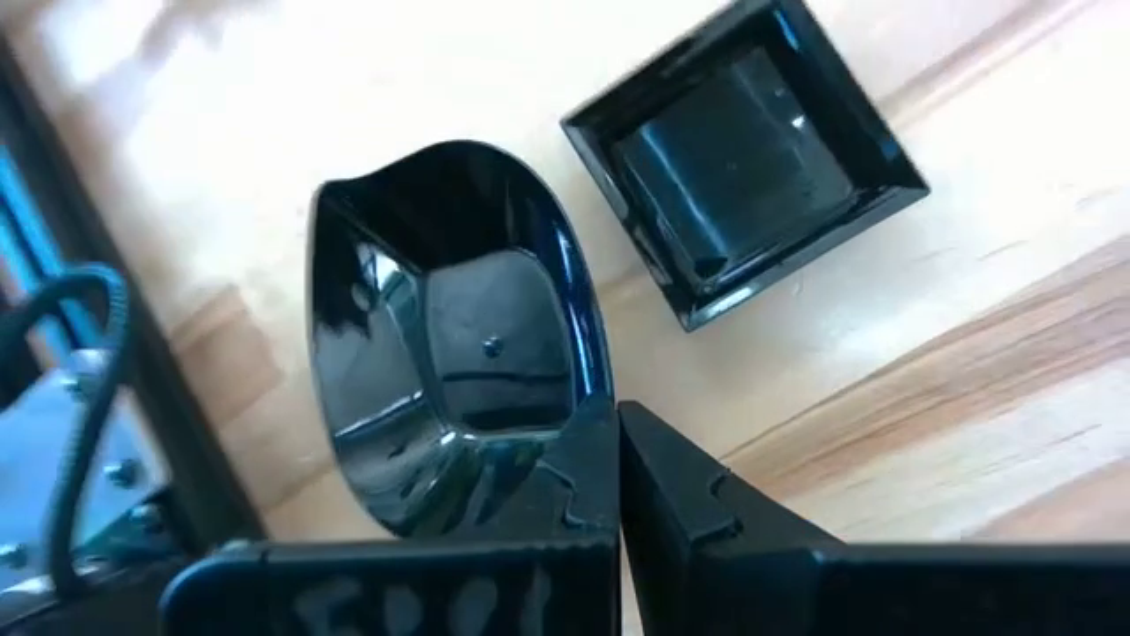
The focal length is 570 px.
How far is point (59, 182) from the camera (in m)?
0.200
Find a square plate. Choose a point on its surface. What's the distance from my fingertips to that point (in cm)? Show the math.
Where the fingertips would meet: at (623, 423), depth: about 11.0 cm
Square plate: at (745, 163), depth: about 14.4 cm
Ahead = object depth - fingertip depth = 14.4 - 11.0 = 3.4 cm
Right of the fingertips: about 3.4 cm
Down from the fingertips: about -5.9 cm
Distance = sqrt(ahead^2 + right^2 + down^2) = sqrt(3.4^2 + 3.4^2 + (-5.9)^2) = 7.6 cm
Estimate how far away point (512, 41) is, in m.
0.163
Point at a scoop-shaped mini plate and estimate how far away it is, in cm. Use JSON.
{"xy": [449, 382], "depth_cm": 15.3}
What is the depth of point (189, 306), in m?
0.196
